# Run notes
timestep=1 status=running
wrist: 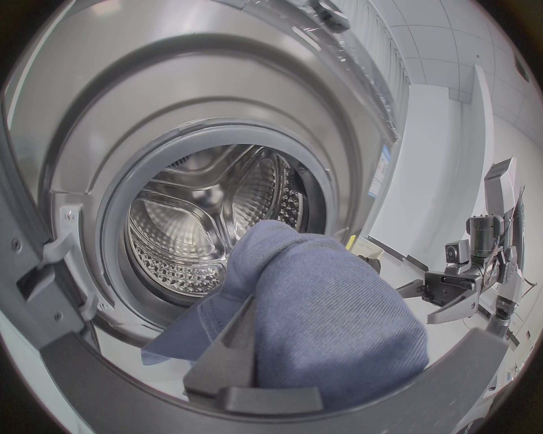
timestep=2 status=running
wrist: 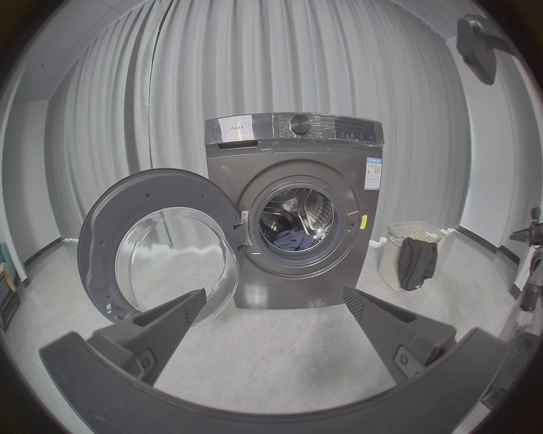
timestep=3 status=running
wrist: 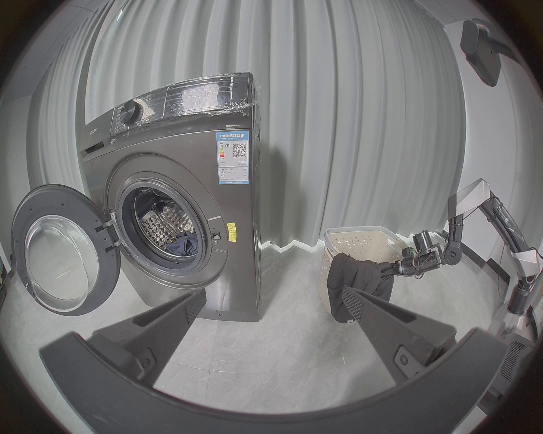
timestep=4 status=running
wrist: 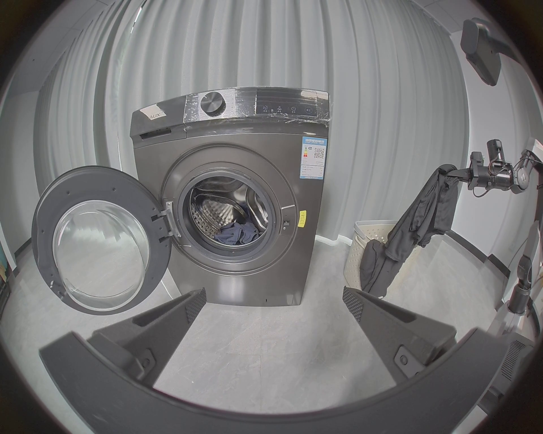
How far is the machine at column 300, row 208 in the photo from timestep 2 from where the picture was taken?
It's roughly 30.7 in from the lens.

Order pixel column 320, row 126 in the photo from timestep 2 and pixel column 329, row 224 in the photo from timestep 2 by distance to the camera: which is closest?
Looks like pixel column 320, row 126 in the photo from timestep 2.

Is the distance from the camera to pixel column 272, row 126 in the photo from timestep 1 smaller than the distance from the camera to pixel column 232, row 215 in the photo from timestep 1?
yes

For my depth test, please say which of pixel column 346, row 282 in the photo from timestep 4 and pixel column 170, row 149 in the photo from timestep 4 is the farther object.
My answer is pixel column 346, row 282 in the photo from timestep 4.

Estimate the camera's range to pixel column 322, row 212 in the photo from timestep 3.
Estimated at 38.2 in.

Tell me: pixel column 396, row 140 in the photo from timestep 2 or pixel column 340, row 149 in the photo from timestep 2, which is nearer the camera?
Pixel column 340, row 149 in the photo from timestep 2, by the look of it.

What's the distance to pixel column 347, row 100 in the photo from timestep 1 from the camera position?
It's roughly 5.6 in from the lens.

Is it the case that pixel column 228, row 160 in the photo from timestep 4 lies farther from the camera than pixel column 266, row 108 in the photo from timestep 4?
yes

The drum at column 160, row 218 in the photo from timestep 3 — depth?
The camera is 25.5 in from the drum at column 160, row 218 in the photo from timestep 3.

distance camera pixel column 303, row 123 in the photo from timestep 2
It's roughly 14.7 in from the lens.

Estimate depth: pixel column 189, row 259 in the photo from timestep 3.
That's 18.7 in.

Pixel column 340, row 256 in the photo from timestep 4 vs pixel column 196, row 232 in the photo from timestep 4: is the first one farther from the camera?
yes

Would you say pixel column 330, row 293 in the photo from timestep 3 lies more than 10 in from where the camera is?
yes

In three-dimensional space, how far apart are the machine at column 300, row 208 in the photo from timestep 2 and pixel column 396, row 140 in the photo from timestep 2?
Close to 42.7 in.

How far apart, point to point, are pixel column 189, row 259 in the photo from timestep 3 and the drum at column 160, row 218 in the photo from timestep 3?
About 14.0 in.

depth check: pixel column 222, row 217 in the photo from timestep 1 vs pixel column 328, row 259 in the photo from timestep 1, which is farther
It's pixel column 222, row 217 in the photo from timestep 1.

